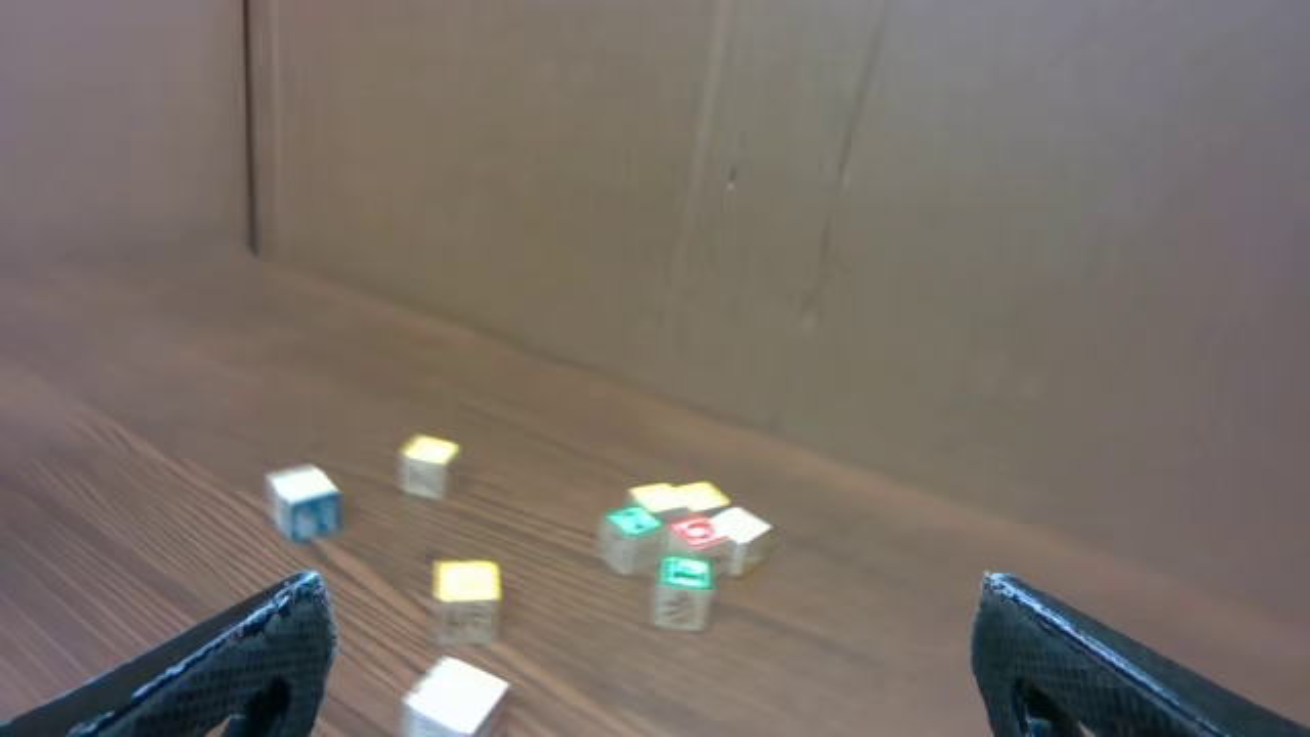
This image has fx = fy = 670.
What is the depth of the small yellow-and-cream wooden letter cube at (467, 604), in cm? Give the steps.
Real size ≈ 4.2 cm
Endpoints: (467, 561), (467, 643)
Size in pixels = 643 - 561 = 82 px
Distance = focal length * real size / size in pixels = 670 * 4.2 / 82 = 34.3 cm
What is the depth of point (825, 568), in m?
0.470
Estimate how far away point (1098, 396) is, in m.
0.528
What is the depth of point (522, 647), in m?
0.358
